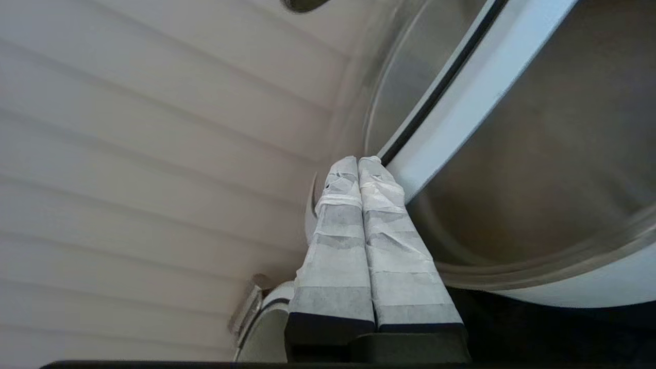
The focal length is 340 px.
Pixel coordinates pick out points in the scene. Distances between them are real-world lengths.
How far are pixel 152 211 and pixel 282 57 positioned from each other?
0.27 m

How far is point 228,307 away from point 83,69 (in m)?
0.40

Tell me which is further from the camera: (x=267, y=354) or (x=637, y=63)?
(x=267, y=354)

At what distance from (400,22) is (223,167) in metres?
0.29

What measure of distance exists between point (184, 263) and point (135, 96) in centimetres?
24.8

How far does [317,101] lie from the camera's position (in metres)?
0.47

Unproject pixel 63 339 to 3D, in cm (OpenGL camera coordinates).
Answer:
(-39.5, -23.2, -49.8)

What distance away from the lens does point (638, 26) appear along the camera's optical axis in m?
0.24

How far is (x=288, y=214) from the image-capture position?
525 millimetres

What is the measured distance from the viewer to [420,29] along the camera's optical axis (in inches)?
14.91

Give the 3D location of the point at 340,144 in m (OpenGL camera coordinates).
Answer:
(0.019, 0.058, -0.482)

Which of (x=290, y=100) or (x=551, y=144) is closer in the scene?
(x=551, y=144)

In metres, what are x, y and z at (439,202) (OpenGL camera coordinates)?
(0.119, -0.019, -0.358)

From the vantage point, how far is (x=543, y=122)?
288 mm

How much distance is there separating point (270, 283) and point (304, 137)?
0.762ft

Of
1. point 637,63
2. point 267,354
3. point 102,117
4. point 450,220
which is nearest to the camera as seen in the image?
point 637,63

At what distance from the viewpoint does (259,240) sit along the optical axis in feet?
1.73

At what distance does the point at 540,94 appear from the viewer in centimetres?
29.6

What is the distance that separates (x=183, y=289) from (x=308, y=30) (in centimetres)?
42.3

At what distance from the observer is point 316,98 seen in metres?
0.46

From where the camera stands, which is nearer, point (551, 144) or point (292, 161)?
point (551, 144)

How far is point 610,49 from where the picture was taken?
256 millimetres

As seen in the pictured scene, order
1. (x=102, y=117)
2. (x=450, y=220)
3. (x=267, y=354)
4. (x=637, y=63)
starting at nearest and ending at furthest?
(x=637, y=63)
(x=450, y=220)
(x=102, y=117)
(x=267, y=354)
